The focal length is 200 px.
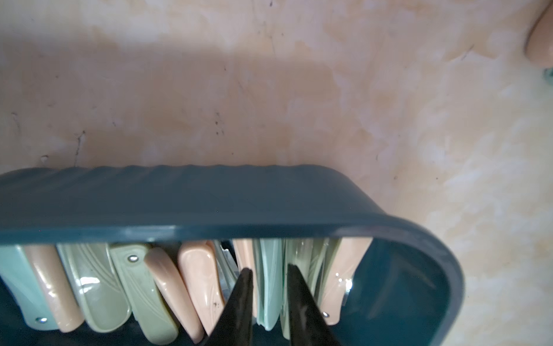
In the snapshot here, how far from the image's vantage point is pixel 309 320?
0.064 metres

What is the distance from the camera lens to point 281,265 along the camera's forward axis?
0.389ft

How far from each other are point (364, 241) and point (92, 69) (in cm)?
16.5

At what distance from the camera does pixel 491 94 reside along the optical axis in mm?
113

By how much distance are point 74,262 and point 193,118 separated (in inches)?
4.02

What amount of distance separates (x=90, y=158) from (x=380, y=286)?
7.16 inches

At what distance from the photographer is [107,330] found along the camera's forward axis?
0.129 m

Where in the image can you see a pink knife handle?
(543, 40)

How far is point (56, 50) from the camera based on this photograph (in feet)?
0.291

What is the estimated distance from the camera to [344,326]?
0.149 meters

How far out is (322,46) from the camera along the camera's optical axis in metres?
0.097

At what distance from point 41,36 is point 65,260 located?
107 mm

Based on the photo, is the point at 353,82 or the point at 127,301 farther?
the point at 127,301

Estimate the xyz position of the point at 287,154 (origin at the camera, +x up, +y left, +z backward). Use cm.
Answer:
(1.0, -0.6, -11.9)

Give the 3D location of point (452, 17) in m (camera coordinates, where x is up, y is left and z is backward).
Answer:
(0.070, -0.085, -0.096)

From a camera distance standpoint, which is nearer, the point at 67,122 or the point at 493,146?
the point at 67,122

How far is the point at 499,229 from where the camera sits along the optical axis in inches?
6.25

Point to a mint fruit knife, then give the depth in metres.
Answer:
(269, 295), 0.123 metres

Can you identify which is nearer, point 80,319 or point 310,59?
point 310,59
